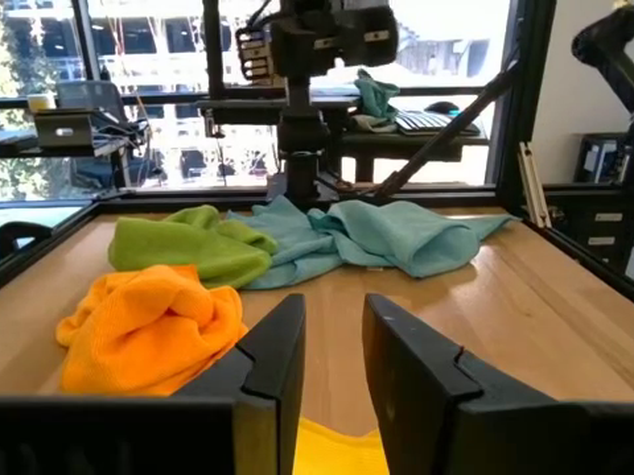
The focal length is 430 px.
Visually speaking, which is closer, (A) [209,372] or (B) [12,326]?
(A) [209,372]

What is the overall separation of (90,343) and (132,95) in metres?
3.235

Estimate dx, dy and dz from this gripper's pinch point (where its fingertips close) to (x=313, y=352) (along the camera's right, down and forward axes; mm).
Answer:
(-9, 83, 273)

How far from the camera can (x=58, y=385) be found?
13.34 inches

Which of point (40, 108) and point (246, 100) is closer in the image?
point (246, 100)

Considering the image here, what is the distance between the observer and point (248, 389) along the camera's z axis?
2.36 inches

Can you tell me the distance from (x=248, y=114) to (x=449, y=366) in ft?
3.918

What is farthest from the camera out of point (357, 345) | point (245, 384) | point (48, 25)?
point (48, 25)

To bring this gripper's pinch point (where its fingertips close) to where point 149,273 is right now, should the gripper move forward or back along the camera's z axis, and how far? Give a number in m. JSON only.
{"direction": "forward", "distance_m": 0.235}

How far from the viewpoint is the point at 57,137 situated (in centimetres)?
183.3

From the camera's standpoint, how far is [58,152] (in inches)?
72.52

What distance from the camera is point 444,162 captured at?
0.899 metres

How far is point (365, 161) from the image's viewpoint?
0.990 m

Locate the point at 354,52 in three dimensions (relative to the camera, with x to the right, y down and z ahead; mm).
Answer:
(43, -213, 495)

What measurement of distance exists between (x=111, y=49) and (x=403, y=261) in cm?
330.8

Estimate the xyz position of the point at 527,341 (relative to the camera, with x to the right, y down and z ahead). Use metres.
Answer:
(0.194, 0.096, 0.402)

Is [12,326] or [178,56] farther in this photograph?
[178,56]

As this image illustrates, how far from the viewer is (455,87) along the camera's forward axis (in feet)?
10.327

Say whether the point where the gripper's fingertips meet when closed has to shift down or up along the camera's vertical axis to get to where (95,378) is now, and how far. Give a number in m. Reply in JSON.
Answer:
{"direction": "down", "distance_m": 0.081}

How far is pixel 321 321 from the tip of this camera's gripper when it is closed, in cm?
32.9

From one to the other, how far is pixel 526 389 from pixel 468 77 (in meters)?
3.463

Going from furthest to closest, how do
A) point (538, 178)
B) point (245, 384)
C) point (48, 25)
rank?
1. point (48, 25)
2. point (538, 178)
3. point (245, 384)

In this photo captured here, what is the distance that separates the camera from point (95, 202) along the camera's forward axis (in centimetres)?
75.3

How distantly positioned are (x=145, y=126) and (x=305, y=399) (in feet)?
8.074

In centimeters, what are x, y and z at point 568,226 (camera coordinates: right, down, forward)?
(45.1, -2.0, 78.5)

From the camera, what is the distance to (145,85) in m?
3.121

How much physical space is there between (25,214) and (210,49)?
2880 millimetres
